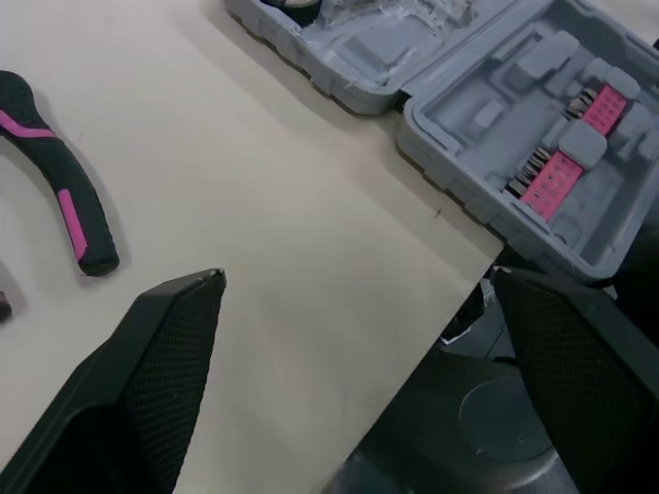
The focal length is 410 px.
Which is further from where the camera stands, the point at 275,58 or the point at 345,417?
the point at 275,58

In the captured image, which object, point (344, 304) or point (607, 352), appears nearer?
point (607, 352)

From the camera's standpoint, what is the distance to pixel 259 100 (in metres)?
0.195

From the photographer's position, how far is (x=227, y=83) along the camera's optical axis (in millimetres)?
196

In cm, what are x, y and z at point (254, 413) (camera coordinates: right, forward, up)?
(-2.4, 13.5, -5.5)

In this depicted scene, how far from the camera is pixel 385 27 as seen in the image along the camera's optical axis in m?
0.228

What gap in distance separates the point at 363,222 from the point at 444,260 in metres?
0.038

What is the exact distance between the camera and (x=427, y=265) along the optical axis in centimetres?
17.3

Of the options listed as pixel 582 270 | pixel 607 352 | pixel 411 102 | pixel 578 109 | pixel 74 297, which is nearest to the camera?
pixel 607 352

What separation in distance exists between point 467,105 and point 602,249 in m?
0.094

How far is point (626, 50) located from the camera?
0.259m

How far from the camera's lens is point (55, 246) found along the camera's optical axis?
147mm

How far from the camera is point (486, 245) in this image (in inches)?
7.20

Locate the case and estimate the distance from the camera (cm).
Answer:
[484, 122], 20.5 cm

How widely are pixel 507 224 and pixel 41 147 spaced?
18.7cm

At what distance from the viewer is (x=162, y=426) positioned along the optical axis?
2.60 inches

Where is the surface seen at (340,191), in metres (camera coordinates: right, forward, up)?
(0.005, 0.180, 0.026)
